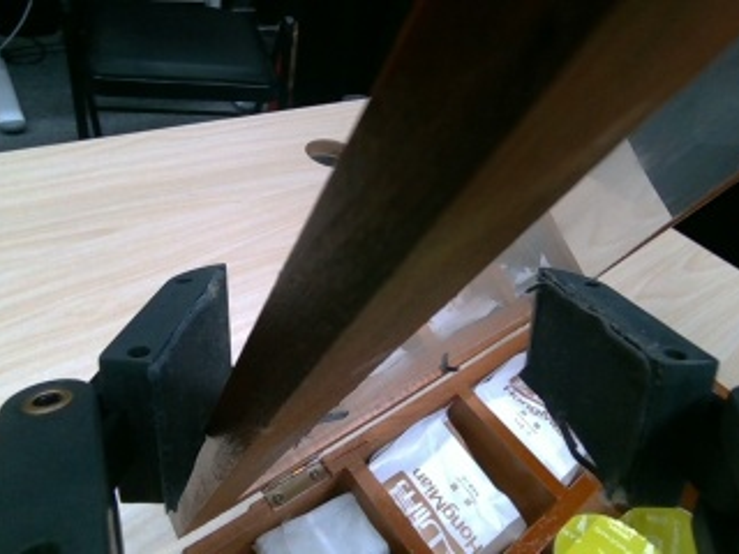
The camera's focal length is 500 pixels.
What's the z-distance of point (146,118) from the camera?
1.459 metres
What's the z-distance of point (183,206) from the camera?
0.351 metres
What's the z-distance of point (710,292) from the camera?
0.433 metres
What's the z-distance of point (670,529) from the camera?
0.216 metres
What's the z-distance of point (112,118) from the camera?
1.417 metres
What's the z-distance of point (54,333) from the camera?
0.251 metres
